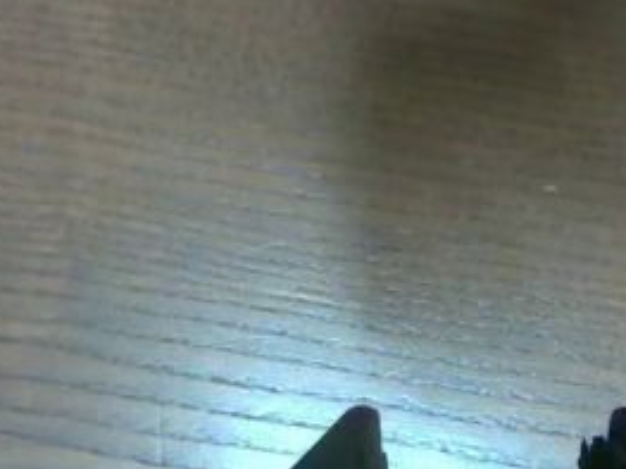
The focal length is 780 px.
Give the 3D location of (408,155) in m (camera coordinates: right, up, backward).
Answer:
(0.023, 0.019, -0.183)

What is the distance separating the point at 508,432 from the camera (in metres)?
0.184

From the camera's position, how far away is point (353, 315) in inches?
7.39

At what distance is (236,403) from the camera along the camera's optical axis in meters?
0.193

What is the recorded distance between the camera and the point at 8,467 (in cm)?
20.2

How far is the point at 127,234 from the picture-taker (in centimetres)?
19.4

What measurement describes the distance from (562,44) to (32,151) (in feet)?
0.417

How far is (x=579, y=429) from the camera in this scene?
18.1cm

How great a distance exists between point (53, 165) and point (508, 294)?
0.111m

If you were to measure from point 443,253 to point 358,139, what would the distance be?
34 mm

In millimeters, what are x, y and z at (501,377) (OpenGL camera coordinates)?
(45, -34, -183)

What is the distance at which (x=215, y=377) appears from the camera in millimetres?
193

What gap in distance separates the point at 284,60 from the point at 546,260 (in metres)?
0.078

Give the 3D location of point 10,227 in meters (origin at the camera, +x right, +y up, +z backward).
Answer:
(-0.068, 0.002, -0.198)

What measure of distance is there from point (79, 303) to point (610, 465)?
0.471 feet

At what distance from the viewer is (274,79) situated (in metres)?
0.187

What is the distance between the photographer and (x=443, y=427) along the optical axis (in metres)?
0.186

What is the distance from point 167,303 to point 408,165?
65 mm
